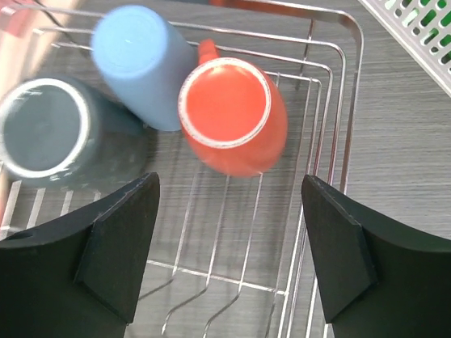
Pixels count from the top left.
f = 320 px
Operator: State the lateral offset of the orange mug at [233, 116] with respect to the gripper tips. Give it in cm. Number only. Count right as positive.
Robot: 0.2
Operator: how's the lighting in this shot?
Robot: it's bright and fairly even, with a slightly washed-out look.
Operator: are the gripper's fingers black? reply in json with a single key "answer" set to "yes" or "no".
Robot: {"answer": "yes"}
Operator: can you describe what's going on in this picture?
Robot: a metal wire rack sits on a grey surface with three cups in it: a dark grey-green one, a blue one and a reddish-orange one. two black gripper fingers reach in from the bottom, and part of a white perforated item with green showing through its holes is in the top right corner.
